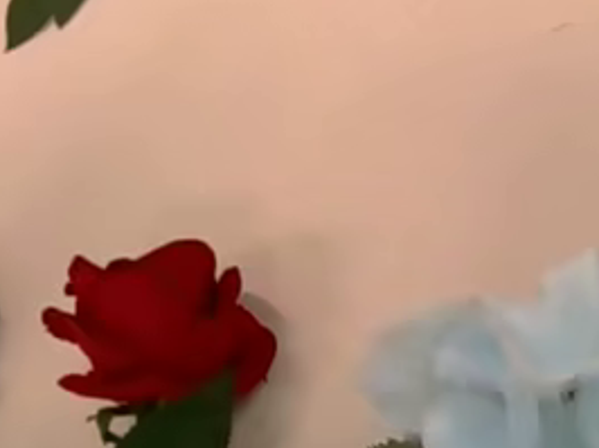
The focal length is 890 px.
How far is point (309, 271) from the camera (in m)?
0.384
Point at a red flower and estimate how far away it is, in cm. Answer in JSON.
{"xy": [170, 323], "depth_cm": 34.1}
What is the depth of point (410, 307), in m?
0.347
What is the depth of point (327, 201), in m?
0.397
